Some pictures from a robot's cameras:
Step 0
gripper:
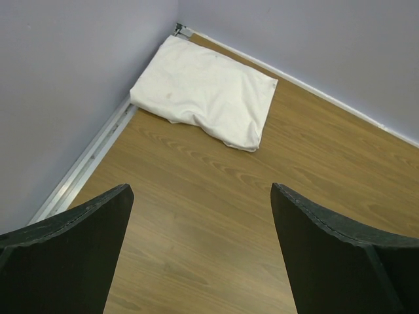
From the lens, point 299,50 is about 0.614 m away.
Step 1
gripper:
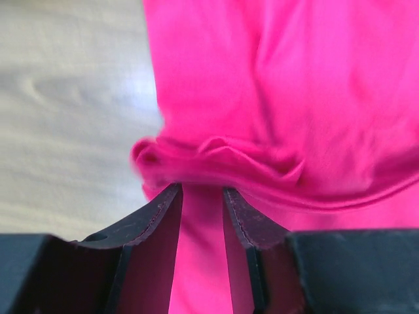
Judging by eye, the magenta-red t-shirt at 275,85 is 0.152 m from the camera.
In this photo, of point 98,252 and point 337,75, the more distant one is point 337,75.
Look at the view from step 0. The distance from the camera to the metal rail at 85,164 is 0.488 m.
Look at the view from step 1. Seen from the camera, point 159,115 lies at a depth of 0.172 m.
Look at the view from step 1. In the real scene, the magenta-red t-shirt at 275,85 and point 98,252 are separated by 0.137 m, point to point.
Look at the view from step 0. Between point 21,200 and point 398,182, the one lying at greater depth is point 398,182.
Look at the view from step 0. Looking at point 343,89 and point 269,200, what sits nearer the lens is point 269,200.
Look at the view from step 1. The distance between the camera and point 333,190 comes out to 0.162 m.
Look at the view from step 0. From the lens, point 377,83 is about 0.604 m away.
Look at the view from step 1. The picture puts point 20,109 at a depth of 0.182 m.
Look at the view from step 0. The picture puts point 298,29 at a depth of 0.573 m.
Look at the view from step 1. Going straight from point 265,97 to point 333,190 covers 0.073 m.
